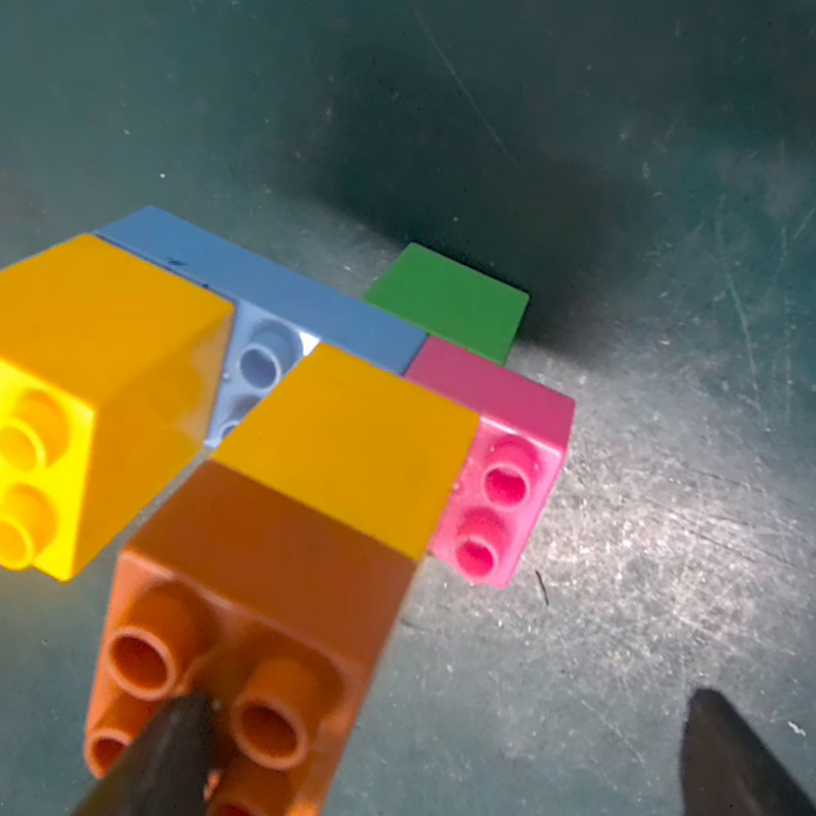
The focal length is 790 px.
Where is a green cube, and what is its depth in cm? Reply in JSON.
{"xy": [451, 298], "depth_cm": 17.9}
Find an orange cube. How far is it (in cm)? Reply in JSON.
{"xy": [257, 580], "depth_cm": 9.5}
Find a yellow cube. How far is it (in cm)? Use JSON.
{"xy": [36, 395], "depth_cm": 11.7}
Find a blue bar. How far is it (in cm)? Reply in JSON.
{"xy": [257, 289], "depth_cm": 15.5}
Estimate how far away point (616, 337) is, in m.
0.191
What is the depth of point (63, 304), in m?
0.133
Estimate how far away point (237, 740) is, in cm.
8.9
